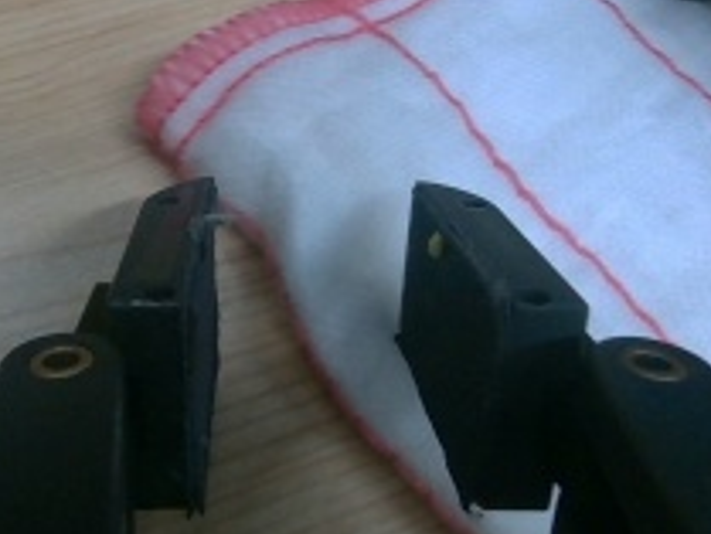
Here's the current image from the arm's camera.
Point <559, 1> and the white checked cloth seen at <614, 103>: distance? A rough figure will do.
1 in.
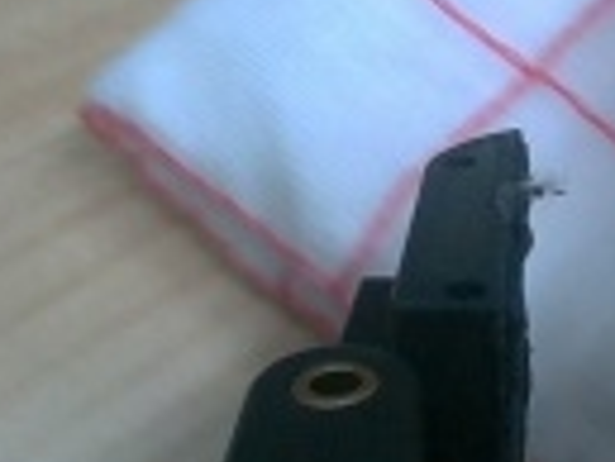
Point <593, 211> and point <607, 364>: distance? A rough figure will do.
1 in.
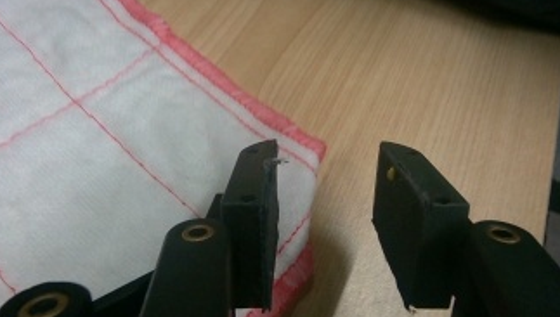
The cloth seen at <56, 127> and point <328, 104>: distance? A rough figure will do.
4 in.
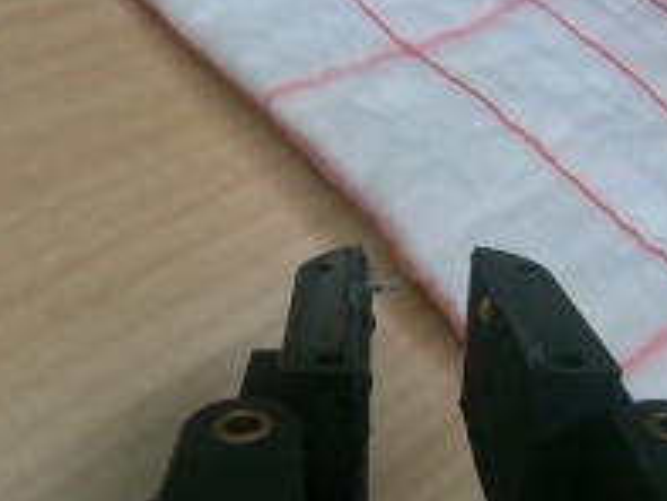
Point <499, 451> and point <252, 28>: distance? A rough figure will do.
6 in.
